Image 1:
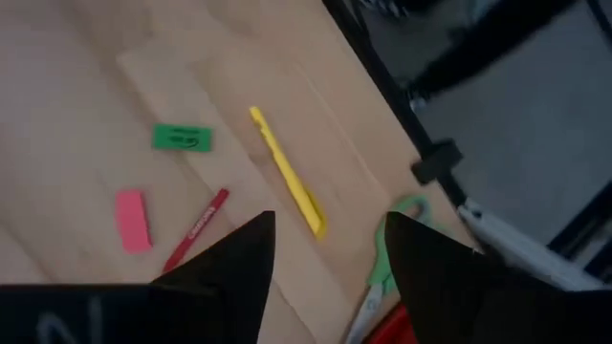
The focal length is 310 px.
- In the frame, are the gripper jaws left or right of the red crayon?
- right
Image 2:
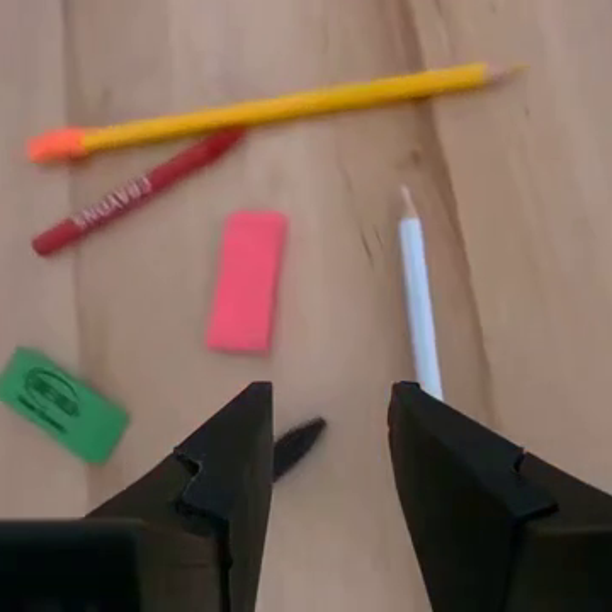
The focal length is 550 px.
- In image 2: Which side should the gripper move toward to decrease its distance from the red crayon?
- left
